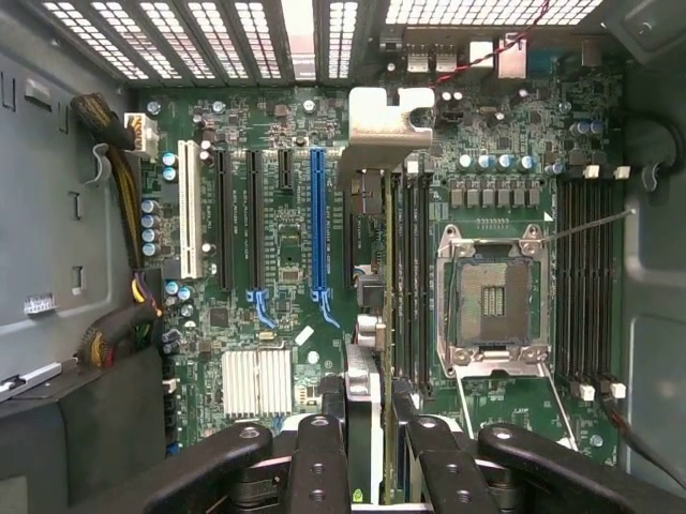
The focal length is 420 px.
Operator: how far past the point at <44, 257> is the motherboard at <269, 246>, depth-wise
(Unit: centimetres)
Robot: The motherboard at <269, 246> is 8.5 cm farther back.
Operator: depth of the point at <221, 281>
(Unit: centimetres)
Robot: Estimated at 26.7 cm.
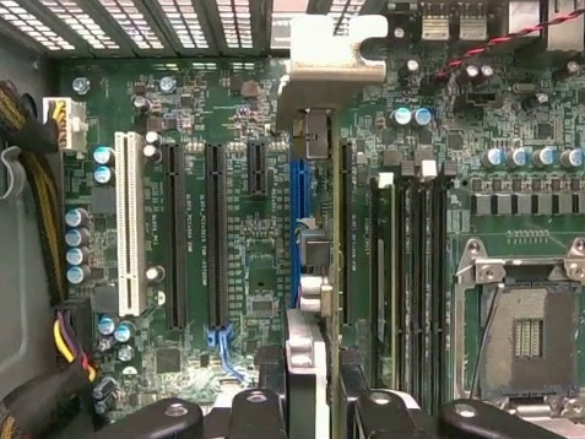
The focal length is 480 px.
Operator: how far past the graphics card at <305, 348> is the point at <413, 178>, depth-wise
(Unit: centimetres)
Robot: The point at <413, 178> is 8.3 cm farther back.
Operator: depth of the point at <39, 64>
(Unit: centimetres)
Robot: Estimated at 22.2 cm.
